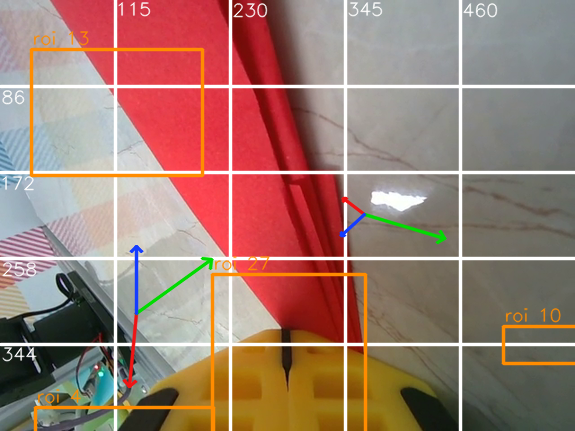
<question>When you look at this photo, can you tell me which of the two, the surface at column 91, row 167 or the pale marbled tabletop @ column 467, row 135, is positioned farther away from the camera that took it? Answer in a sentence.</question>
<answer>Between the surface at column 91, row 167 and the pale marbled tabletop @ column 467, row 135, the one lying at greater depth is the surface at column 91, row 167.</answer>
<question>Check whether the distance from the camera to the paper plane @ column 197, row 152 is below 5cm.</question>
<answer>No</answer>
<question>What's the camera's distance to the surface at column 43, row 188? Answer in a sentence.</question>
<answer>Relative to the camera, the surface at column 43, row 188 sits at a depth of 38.4cm.</answer>
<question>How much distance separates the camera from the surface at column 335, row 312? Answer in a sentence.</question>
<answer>Relative to the camera, the surface at column 335, row 312 sits at a depth of 7.4cm.</answer>
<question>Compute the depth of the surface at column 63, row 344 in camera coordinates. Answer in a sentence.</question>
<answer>From the look of it, the surface at column 63, row 344 is 40.5cm from the camera.</answer>
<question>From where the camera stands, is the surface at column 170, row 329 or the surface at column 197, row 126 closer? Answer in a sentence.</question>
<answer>When the surface at column 170, row 329 and the surface at column 197, row 126 are compared by distance to the camera, the closer is the surface at column 197, row 126.</answer>
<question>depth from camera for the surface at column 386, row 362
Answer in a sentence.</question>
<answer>The surface at column 386, row 362 lies at roughly 7.1cm from the camera.</answer>
